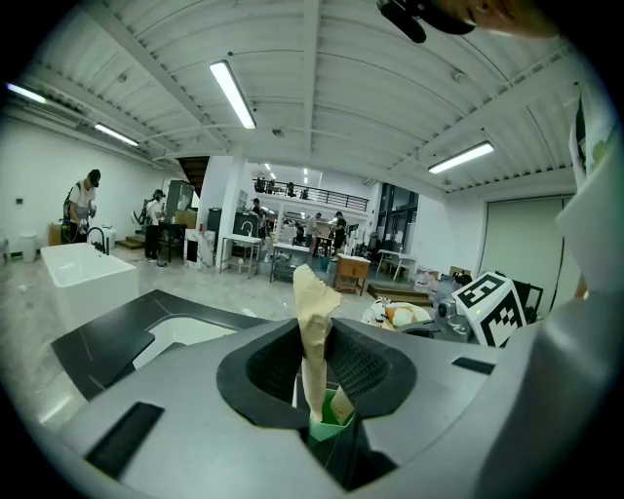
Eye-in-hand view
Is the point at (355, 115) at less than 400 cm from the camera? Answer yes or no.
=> yes
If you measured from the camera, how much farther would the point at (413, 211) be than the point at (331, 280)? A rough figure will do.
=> by 103 cm
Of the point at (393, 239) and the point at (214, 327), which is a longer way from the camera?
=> The point at (393, 239) is more distant.
